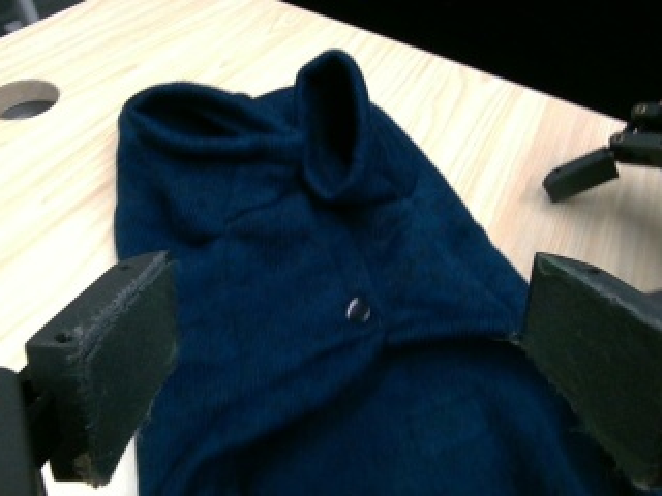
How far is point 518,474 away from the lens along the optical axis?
190 millimetres

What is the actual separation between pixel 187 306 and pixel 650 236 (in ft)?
0.940

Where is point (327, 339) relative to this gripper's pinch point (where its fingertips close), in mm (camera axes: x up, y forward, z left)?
(-37, 97, 7)

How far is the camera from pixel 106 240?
0.788 ft

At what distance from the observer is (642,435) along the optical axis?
0.234ft

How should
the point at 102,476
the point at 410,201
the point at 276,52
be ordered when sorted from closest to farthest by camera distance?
the point at 102,476, the point at 410,201, the point at 276,52

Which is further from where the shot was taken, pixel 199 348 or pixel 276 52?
pixel 276 52

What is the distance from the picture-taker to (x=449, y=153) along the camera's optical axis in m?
0.323

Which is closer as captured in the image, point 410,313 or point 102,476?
point 102,476

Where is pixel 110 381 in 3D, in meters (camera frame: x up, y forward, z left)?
(-0.022, 0.070, 0.036)

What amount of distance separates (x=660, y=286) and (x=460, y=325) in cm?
13.9

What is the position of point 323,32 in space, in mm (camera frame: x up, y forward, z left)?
(199, 410, 7)

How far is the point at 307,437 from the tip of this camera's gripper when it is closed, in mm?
106

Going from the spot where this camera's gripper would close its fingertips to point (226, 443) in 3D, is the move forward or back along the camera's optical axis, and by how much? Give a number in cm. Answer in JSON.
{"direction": "forward", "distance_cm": 6.5}

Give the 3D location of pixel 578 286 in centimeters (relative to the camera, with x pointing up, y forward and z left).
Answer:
(-0.7, 8.4, -4.5)

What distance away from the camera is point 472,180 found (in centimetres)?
30.9

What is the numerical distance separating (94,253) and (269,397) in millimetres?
127

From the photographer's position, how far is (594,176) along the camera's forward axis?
283mm

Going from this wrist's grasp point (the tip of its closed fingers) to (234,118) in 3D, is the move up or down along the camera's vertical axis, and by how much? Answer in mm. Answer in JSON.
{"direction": "up", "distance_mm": 87}

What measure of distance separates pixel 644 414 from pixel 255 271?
7.17 inches

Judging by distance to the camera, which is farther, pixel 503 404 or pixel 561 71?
pixel 561 71

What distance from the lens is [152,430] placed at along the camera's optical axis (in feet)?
0.582

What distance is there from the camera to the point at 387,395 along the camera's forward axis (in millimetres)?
204

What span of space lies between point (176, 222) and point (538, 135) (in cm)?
27.6

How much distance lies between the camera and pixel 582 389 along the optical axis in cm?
8.4

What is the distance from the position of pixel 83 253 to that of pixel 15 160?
0.094 m

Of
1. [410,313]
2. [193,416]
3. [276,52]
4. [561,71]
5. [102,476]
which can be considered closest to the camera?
[102,476]
